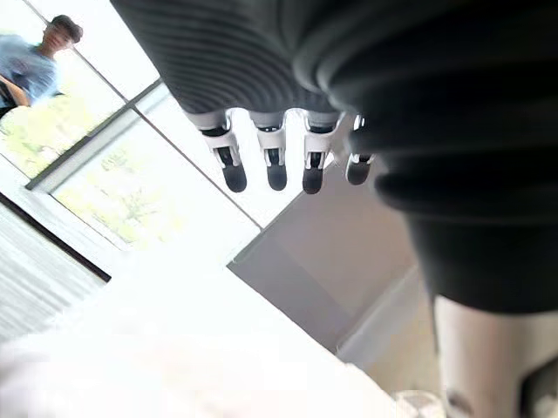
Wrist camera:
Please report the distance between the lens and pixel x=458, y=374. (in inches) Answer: 3.0 in.
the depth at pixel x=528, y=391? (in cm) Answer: 6.6 cm.
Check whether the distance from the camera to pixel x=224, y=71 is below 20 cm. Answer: Yes.
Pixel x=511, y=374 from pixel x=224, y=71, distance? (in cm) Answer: 11.0 cm.
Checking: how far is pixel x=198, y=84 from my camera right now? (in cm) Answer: 8.2 cm.
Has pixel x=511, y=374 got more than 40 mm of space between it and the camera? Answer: Yes.
